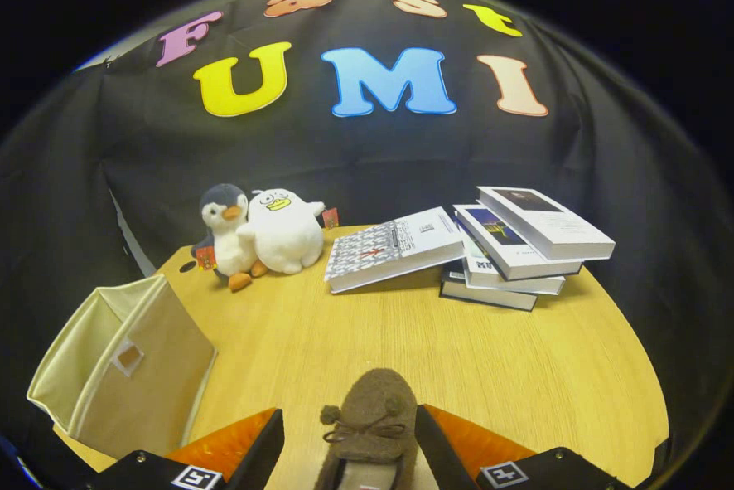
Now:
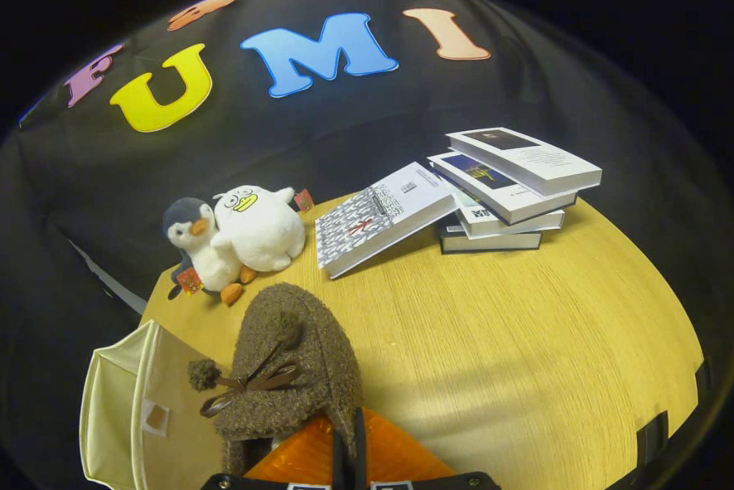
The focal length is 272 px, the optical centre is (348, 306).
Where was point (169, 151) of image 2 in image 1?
[229, 138]
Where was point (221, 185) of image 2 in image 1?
[263, 183]
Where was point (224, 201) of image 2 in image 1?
[260, 198]
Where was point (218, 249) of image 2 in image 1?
[241, 238]
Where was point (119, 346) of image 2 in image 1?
[122, 289]
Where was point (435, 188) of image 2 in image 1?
[450, 234]
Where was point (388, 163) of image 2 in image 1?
[416, 203]
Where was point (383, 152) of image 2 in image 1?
[415, 192]
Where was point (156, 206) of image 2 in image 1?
[199, 185]
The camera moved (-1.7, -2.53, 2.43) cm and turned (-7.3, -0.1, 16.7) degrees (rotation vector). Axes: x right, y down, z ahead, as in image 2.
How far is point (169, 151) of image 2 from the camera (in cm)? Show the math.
Same point in image 1: (229, 138)
Lens distortion: too large to triangulate
Depth ≈ 52.2 cm
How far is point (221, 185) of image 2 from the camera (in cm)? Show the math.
Same point in image 1: (263, 183)
Lens distortion: too large to triangulate
Depth ≈ 65.8 cm
